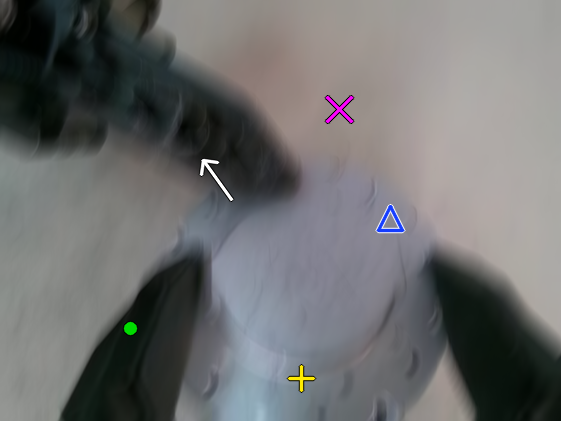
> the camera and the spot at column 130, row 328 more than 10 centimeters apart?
No
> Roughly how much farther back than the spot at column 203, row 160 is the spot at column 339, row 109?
The spot at column 339, row 109 is farther by 8.4 centimeters.
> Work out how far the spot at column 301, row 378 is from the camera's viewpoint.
About 8.6 centimeters from the camera.
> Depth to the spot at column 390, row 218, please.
Approximately 10.8 centimeters.
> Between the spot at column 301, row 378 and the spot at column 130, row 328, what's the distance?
The distance is about 4.4 centimeters.
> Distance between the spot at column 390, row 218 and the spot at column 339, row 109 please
It comes to 10.0 centimeters.
